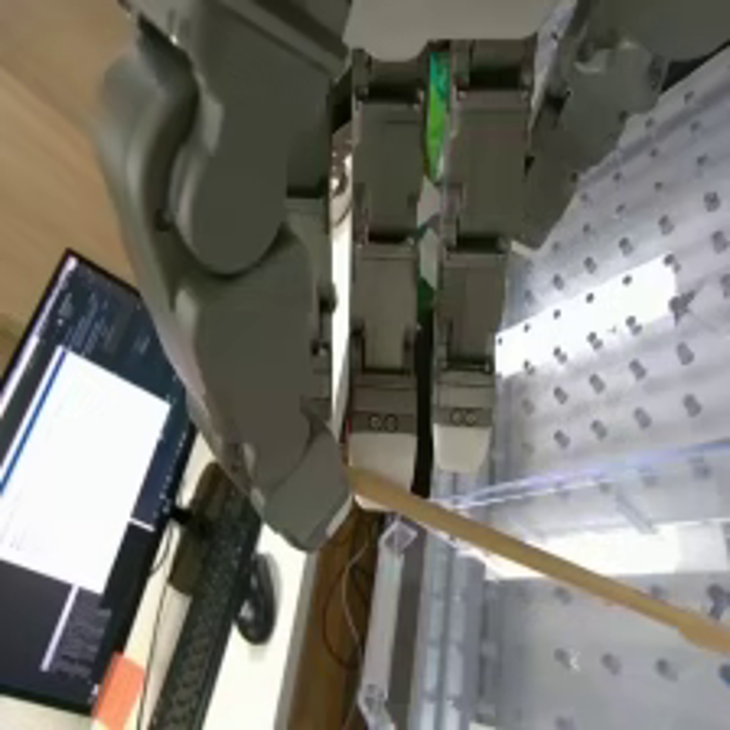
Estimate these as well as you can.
Between the spot at [83, 601] and the spot at [418, 575], the one more in the foreground is the spot at [418, 575].
Seen from the camera, the spot at [373, 529] lies further off than the spot at [630, 122] by about 128.4 cm.
From where the picture was taken, the spot at [206, 676] is about 66.2 cm away.
distance from the spot at [373, 529] to the spot at [418, 575] is roughly 136.1 cm
